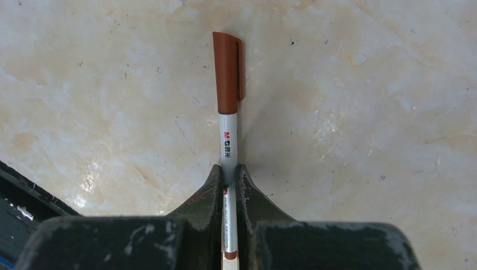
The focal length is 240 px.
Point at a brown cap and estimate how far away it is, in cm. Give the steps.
Location: (227, 44)
Edges: (227, 34), (232, 113)
Span in the image = sqrt((232 - 227)^2 + (113 - 34)^2) = 79 px
Actual span ≈ 4.0 cm
Depth = focal length * actual span / span in the image = 240 * 4.0 / 79 = 12.2 cm
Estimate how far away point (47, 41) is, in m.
0.149
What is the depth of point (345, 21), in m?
0.118
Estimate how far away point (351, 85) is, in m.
0.126
